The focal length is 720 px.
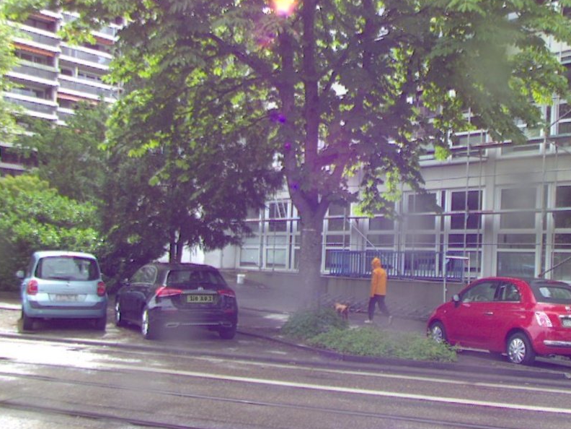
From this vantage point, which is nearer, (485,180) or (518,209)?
(518,209)

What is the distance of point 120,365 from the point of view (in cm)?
965

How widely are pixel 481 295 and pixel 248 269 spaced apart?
18.5m

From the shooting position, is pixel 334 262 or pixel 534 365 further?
pixel 334 262

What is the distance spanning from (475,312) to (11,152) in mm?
49578

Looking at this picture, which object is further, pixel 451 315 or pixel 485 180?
pixel 485 180

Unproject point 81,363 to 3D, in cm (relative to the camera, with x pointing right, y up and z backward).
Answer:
(-276, -195, -974)

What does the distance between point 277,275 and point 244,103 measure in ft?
35.7

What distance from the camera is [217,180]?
1982 cm

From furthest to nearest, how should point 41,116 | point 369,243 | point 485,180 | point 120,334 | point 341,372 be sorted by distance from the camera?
point 41,116, point 369,243, point 485,180, point 120,334, point 341,372

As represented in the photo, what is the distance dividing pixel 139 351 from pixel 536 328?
21.3ft

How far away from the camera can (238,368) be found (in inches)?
386

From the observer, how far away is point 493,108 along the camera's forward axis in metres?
15.1

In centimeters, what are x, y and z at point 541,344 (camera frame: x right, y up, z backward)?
(409, -200, -1125)

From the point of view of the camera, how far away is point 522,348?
37.7ft

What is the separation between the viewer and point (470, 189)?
81.1ft

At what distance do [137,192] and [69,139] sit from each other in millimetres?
30171

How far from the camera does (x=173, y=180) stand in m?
20.0

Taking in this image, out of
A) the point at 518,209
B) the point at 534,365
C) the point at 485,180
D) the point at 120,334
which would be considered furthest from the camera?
the point at 485,180

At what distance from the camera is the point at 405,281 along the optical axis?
22.6 m

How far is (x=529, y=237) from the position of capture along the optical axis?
930 inches

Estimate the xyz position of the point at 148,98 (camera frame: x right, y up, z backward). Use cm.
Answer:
(-293, 236, -1553)

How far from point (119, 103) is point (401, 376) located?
8.91 metres
